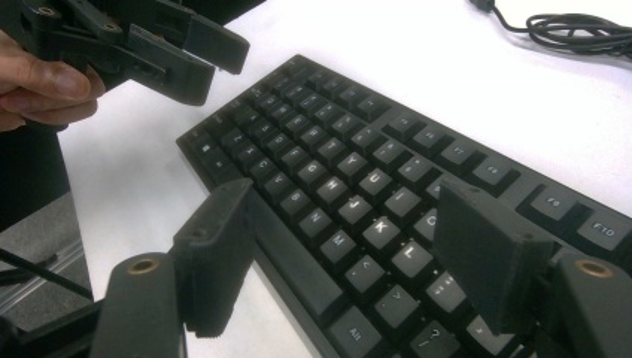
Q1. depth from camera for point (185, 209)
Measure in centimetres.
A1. ~22.4 cm.

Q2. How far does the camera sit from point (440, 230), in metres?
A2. ~0.095 m.

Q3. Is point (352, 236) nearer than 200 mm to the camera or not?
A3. Yes.

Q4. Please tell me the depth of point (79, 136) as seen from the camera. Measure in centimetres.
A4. ~32.7 cm.

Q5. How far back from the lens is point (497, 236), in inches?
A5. ~2.8 in.

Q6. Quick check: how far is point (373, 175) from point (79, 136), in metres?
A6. ~0.315 m.

